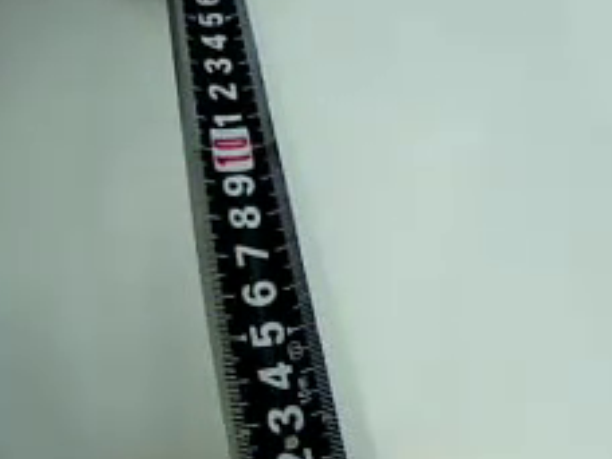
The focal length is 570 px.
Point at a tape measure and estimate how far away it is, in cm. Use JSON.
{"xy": [277, 403], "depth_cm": 12.3}
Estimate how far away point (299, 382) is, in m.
0.125
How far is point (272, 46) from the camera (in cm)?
17.1
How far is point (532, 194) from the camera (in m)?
0.150
